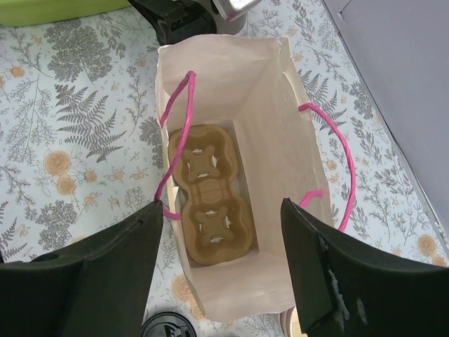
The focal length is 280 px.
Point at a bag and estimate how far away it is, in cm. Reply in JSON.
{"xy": [250, 93], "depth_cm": 34.3}
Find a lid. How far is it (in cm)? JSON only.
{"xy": [164, 324], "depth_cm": 41.6}
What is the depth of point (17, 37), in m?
0.473
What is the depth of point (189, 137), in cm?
44.6
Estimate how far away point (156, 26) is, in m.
0.341
